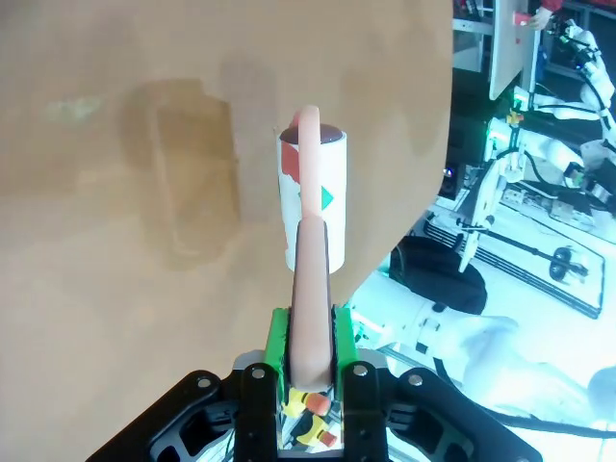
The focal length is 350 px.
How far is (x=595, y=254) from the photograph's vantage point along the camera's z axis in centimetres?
297.3

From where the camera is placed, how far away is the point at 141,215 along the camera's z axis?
20.5 cm

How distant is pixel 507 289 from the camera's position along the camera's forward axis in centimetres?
308.5

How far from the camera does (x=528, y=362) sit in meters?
0.544

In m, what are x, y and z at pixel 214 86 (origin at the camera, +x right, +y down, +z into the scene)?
(-0.063, -0.101, 0.214)

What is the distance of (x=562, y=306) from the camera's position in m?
2.768

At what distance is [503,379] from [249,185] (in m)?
0.571

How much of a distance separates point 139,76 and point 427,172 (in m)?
0.544

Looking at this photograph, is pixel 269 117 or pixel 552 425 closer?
pixel 269 117

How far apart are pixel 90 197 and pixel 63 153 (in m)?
0.032

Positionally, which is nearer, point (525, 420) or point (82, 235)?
point (82, 235)

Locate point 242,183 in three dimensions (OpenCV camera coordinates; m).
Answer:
(-0.051, -0.041, 0.267)

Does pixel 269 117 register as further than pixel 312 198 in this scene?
Yes

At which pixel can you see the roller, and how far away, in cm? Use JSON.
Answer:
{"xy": [313, 198], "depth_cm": 17.6}

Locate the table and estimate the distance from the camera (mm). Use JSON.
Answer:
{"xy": [115, 289], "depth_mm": 206}

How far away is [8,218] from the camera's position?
135mm

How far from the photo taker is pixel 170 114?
0.645 feet

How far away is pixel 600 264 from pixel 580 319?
0.789m

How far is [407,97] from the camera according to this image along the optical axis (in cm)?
44.5
